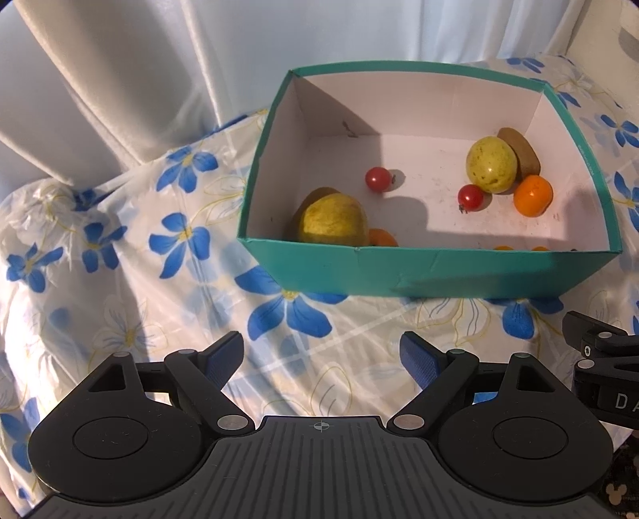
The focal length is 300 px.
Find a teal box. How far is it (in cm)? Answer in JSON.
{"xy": [409, 117], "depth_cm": 30.5}
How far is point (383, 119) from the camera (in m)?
0.31
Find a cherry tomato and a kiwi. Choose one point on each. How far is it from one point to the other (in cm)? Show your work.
Cherry tomato: at (378, 177), depth ≈ 29.1 cm
Kiwi: at (529, 165), depth ≈ 25.1 cm
Difference in the image plane ≈ 16.8 cm
Depth difference = 29.1 - 25.1 = 4.0 cm
Straight-line distance = √(difference in the image plane² + depth difference²) = √(16.8² + 4.0²) = 17.3 cm
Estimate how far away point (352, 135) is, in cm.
34.3
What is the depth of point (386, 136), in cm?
33.5
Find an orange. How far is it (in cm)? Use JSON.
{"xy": [533, 195], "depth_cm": 23.5}
